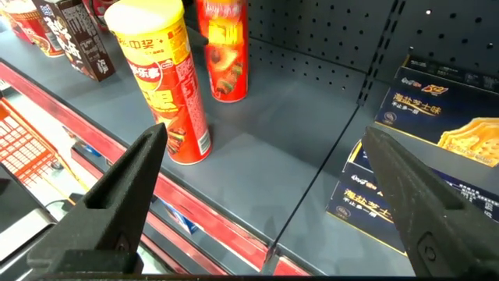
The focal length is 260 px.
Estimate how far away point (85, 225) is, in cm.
6.8
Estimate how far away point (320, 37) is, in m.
0.429
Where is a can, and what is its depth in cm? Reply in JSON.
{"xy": [222, 14], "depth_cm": 35.3}
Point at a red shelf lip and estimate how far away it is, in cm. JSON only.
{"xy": [221, 229], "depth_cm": 33.8}
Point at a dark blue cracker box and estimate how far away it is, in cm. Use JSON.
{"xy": [357, 205], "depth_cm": 28.4}
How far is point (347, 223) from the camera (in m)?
0.317
